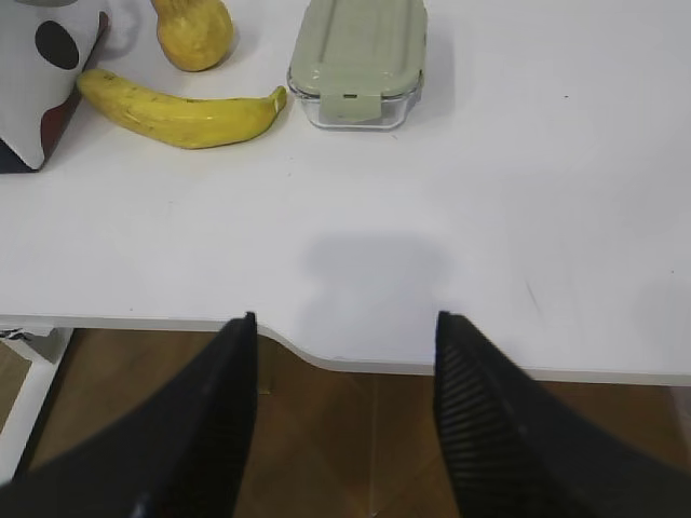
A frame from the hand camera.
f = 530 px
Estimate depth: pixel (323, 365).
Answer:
33.8 centimeters
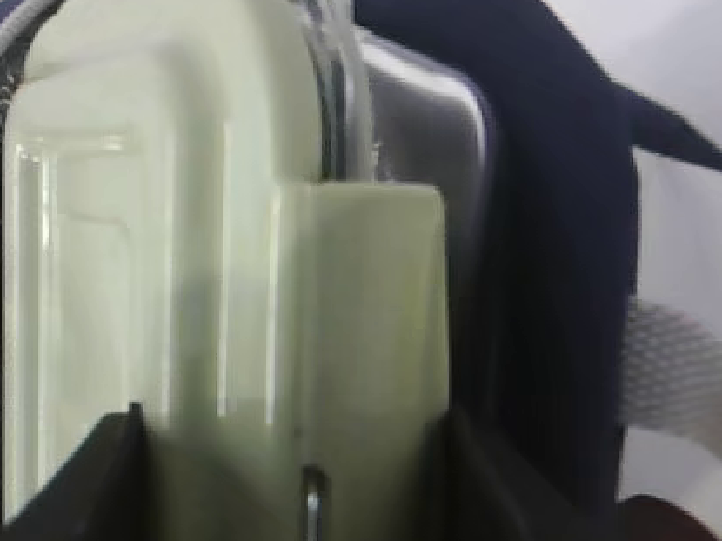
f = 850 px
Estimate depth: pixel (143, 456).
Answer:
10.3 centimeters
